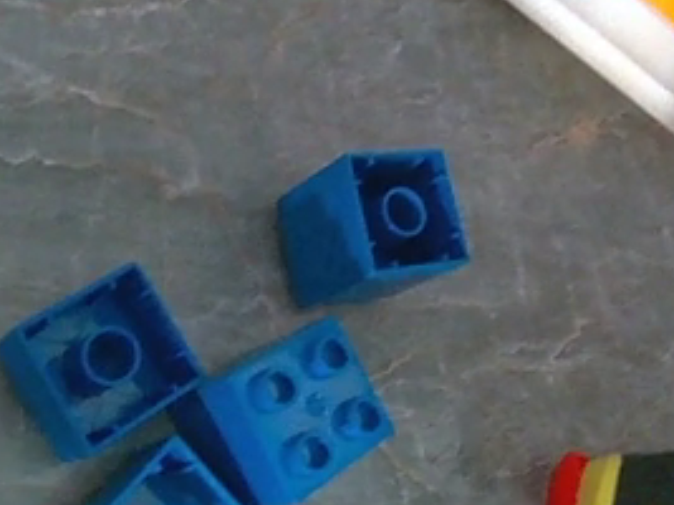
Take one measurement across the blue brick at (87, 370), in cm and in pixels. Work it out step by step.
Real size ≈ 3.5 cm
Edges: (29, 405), (173, 321)
Size in the image = √((173 − 29)² + (405 − 321)²) = 167 px
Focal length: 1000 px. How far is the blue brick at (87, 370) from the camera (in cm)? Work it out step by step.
Depth = focal length × real size ÷ size in the image = 1000 × 3.5 ÷ 167 = 21.0 cm
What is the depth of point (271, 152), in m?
0.29
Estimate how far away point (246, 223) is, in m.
0.27
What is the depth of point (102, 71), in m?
0.27
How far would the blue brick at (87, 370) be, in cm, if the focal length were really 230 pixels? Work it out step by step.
Depth = focal length × real size ÷ size in the image = 230 × 3.5 ÷ 167 = 4.8 cm
